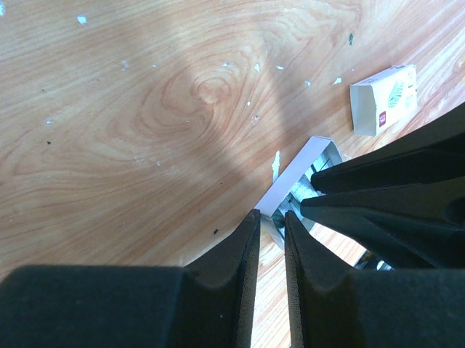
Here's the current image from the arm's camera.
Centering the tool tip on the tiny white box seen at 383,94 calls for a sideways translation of 6.5 centimetres right.
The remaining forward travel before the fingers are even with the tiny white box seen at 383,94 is 7.5 centimetres.
